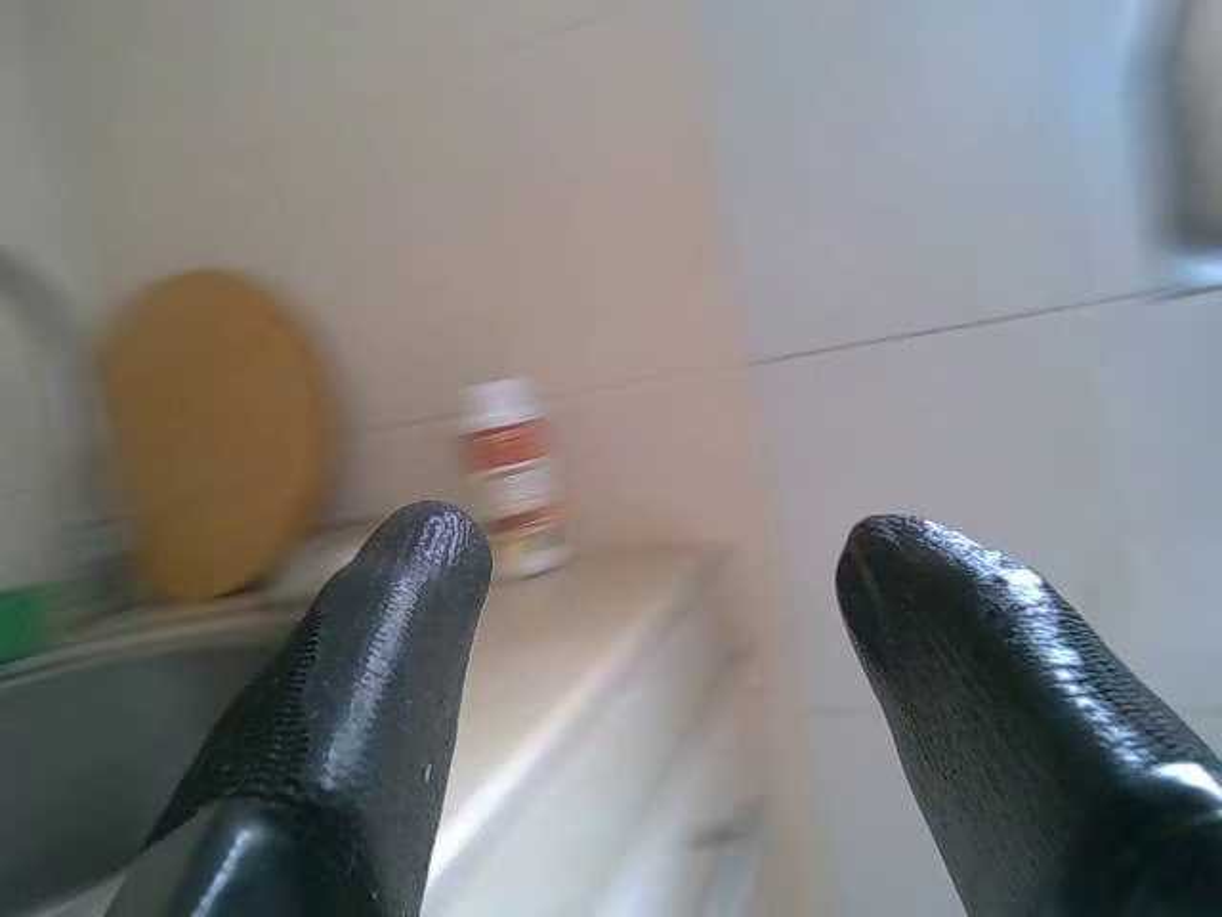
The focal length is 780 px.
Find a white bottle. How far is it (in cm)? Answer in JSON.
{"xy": [506, 438], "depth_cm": 57.6}
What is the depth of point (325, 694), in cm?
6.1
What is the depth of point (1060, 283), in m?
0.435
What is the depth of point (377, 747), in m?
0.061
